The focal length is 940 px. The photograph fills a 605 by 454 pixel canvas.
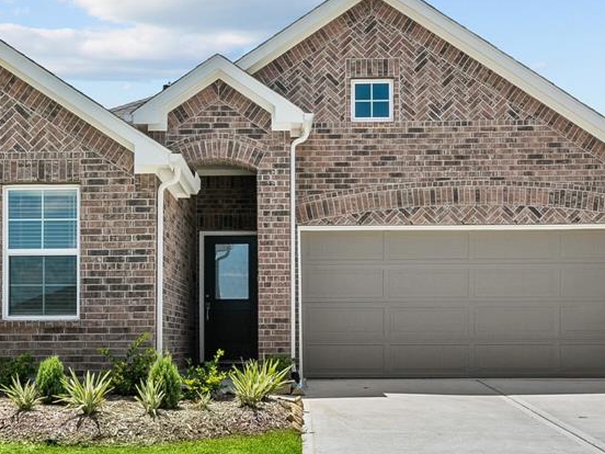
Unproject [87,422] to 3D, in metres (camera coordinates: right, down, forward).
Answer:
(-2.18, 1.98, 9.35)

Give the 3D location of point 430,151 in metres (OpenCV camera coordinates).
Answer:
(1.95, -1.14, 14.72)

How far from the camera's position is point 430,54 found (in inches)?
589

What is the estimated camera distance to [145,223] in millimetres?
11970

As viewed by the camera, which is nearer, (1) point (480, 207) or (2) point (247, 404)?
(2) point (247, 404)

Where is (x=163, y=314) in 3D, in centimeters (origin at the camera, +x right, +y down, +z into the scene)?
(-184, 116, 1240)

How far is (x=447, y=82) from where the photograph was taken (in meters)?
14.9

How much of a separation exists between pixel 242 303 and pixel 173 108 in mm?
3812

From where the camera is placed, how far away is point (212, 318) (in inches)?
622

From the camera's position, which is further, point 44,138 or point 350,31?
point 350,31

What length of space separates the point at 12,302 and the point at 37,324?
464 mm

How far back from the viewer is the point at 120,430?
920 cm

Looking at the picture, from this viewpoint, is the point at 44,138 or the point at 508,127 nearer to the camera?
the point at 44,138

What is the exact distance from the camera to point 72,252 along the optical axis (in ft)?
39.3

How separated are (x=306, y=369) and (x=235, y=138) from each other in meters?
3.82

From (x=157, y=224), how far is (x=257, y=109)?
8.58 feet

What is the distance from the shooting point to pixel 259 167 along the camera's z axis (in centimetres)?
1368

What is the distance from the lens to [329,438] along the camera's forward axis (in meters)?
9.21

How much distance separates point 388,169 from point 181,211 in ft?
10.6

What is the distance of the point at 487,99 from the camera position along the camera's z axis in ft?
49.0

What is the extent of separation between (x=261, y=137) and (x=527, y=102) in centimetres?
430
